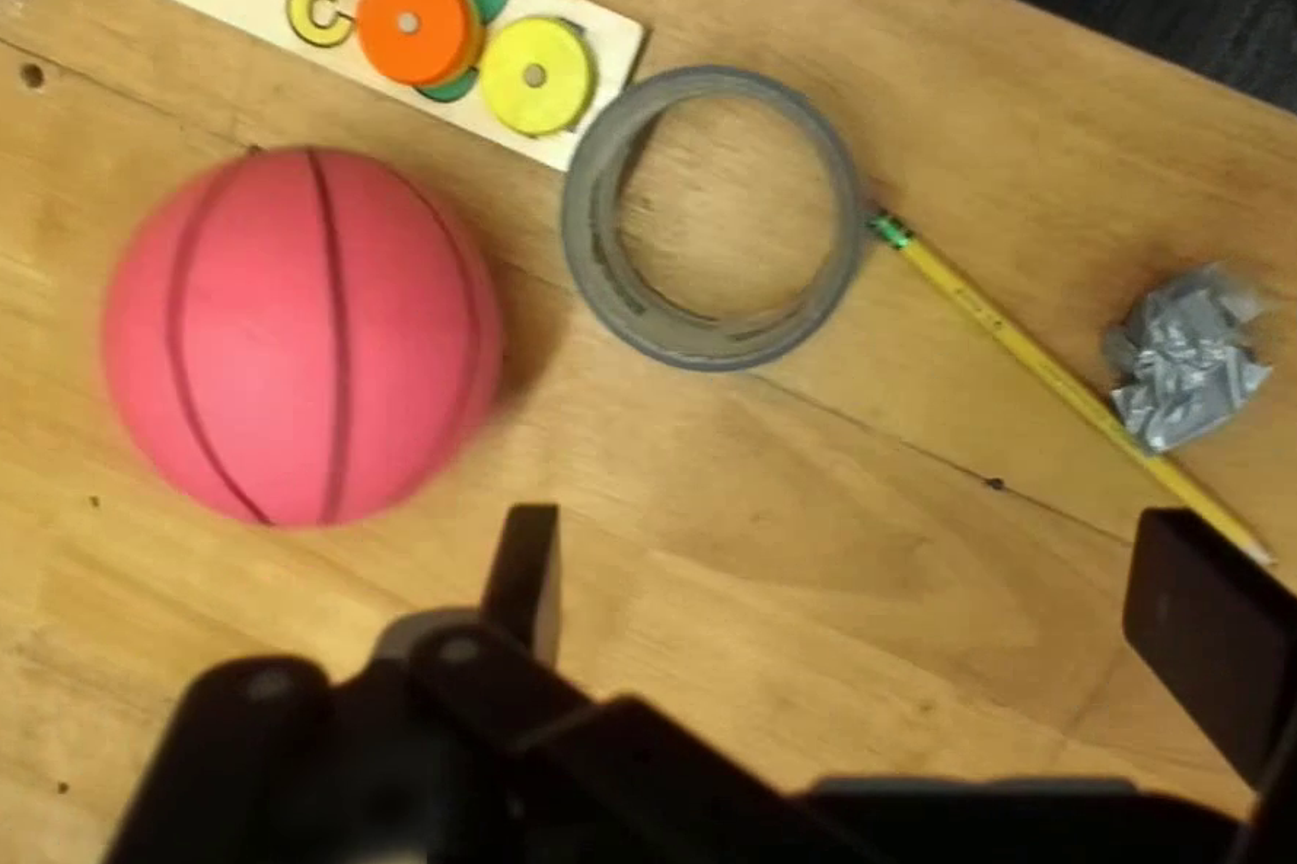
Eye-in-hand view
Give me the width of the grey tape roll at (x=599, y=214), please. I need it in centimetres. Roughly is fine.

That'd be about 9cm.

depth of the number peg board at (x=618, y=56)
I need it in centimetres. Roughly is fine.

34cm from the camera.

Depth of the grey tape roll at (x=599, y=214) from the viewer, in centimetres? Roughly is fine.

The camera is 34cm from the grey tape roll at (x=599, y=214).

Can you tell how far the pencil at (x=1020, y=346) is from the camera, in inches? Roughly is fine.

14in, roughly.

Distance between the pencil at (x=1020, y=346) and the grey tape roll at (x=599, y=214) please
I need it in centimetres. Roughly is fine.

About 14cm, straight-line.

